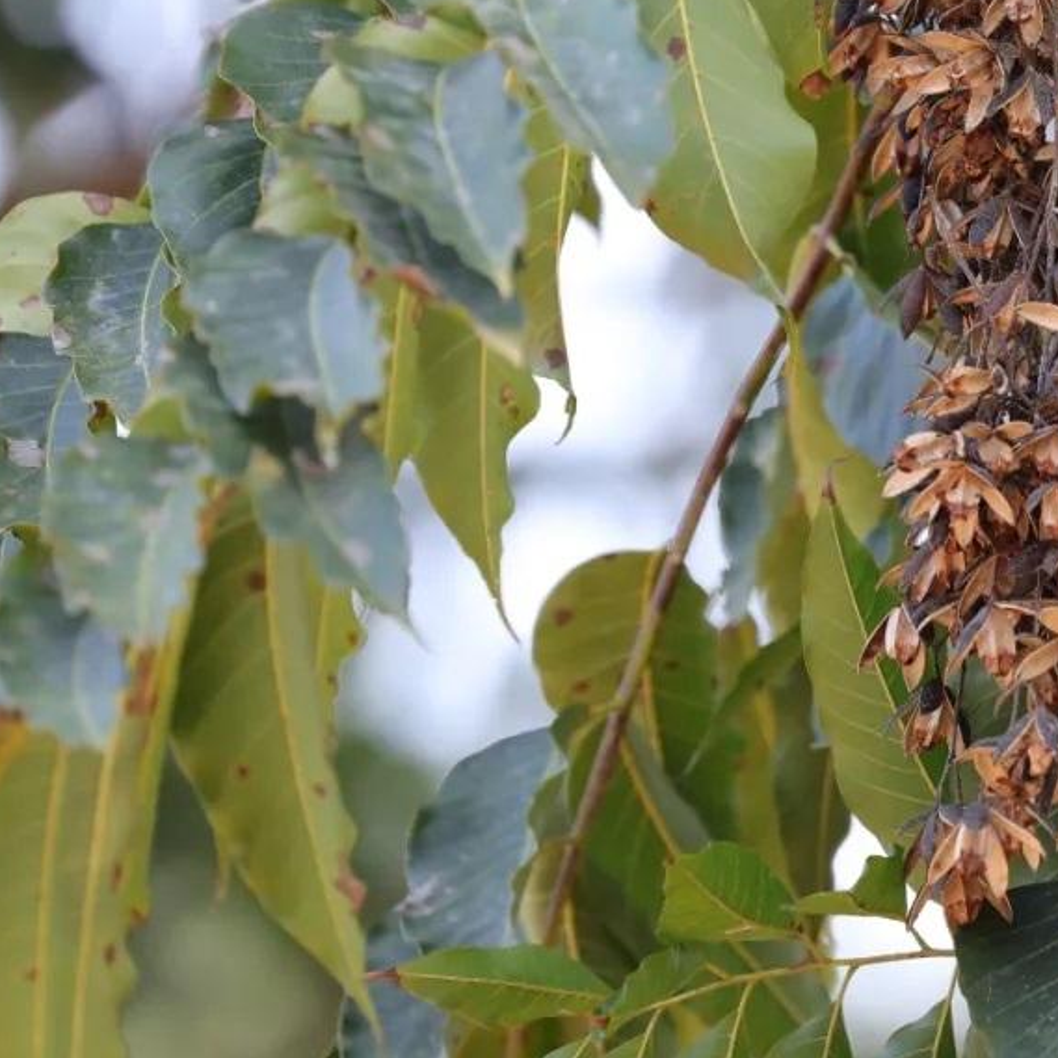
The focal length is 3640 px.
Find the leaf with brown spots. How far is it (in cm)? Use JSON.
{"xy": [274, 737], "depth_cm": 83.9}
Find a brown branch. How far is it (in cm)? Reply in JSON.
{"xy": [694, 510], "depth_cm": 104.4}
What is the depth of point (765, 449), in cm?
120.6
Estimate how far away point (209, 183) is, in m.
0.863
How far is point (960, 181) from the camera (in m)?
0.874
